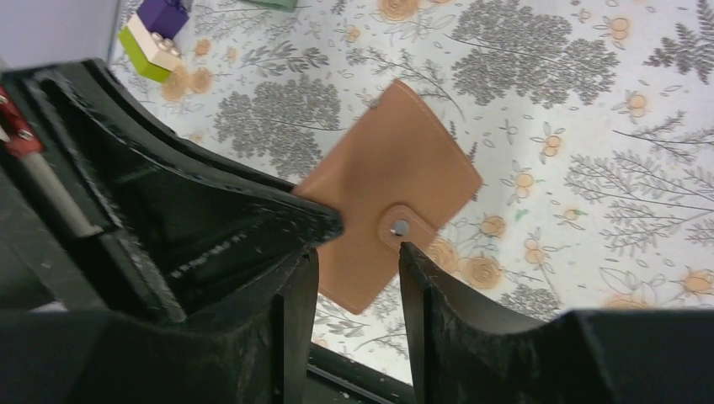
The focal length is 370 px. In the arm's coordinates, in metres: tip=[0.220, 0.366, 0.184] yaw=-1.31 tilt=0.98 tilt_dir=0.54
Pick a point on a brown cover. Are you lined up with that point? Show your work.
Brown cover: at (395, 174)
Where the gripper would land if lowered straight down: (390, 244)
Gap right in the picture ≈ 0.006 m
Gap up in the picture ≈ 0.035 m
Picture right, in the arm's axes = (cos(yaw), sin(yaw)) = (cos(-1.31), sin(-1.31)) = (0.258, -0.966)
Picture up, in the arm's axes = (-sin(yaw), cos(yaw)) = (0.966, 0.258)
Move = gap right × picture right + gap up × picture up = 0.006 × (0.258, -0.966) + 0.035 × (0.966, 0.258) = (0.035, 0.003) m
Goal = tip + move = (0.220, 0.366) + (0.035, 0.003) = (0.255, 0.369) m
Distance to move = √(0.035² + 0.003²) = 0.035 m
Lined up (within 0.02 m)? 0.035 ≥ 0.02, so no
